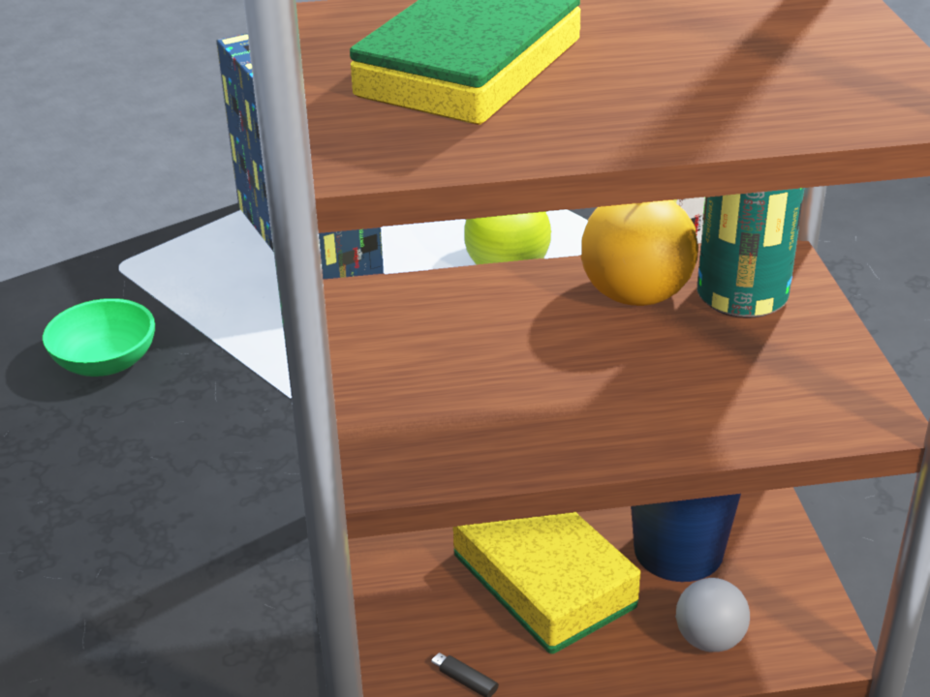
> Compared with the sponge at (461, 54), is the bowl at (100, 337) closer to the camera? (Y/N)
N.
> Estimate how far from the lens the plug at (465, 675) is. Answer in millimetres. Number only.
804
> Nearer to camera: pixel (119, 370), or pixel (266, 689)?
pixel (266, 689)
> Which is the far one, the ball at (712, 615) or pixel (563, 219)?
pixel (563, 219)
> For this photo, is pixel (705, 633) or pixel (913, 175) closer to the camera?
pixel (913, 175)
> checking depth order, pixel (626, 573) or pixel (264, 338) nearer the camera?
pixel (626, 573)
